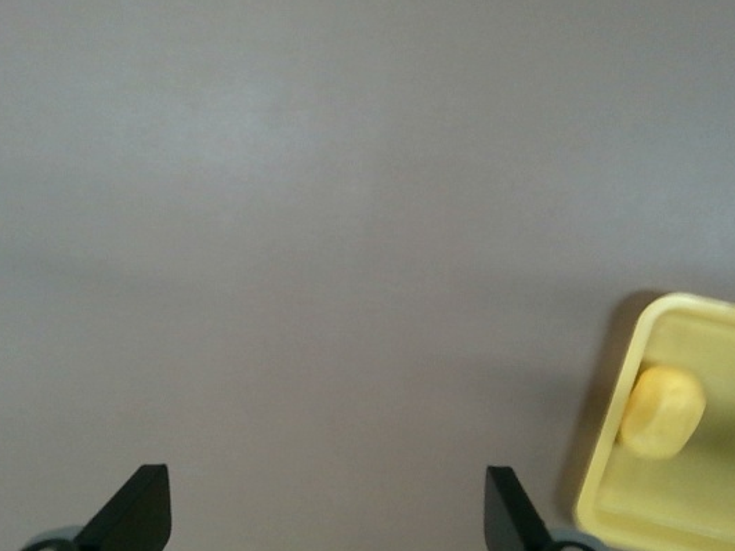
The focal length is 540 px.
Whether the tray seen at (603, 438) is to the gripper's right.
Yes

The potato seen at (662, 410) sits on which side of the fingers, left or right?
Right

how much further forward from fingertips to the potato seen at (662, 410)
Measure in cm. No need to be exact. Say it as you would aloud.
Thirty-three centimetres

